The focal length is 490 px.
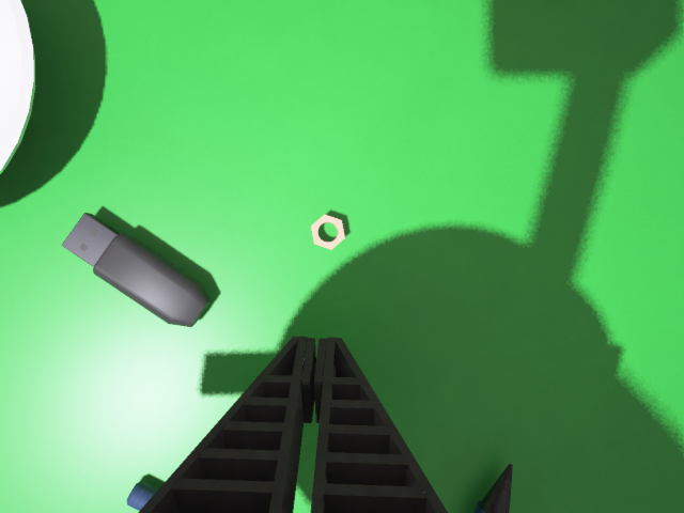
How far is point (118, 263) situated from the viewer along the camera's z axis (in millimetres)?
142

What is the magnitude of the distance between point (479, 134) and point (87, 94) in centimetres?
12.3

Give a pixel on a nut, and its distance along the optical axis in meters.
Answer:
(336, 224), 0.151 meters

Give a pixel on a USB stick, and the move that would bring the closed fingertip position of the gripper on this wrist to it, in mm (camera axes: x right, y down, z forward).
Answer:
[138, 271], offset (-53, -22, 15)

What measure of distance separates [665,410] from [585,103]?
10.5cm

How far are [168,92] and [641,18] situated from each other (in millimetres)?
155

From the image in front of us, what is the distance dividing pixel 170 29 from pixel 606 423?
18.9 centimetres

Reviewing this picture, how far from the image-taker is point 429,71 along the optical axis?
157mm

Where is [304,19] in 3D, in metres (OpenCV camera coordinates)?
(-0.012, -0.074, 0.154)

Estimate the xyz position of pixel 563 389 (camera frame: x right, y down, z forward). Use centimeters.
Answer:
(7.3, 4.4, 16.1)

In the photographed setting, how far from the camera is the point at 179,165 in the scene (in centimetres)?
15.3

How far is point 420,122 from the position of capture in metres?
0.16

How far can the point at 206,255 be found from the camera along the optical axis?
153 mm

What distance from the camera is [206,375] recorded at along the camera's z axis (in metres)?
0.15

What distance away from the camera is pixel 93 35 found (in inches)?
5.92

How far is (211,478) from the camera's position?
98 mm
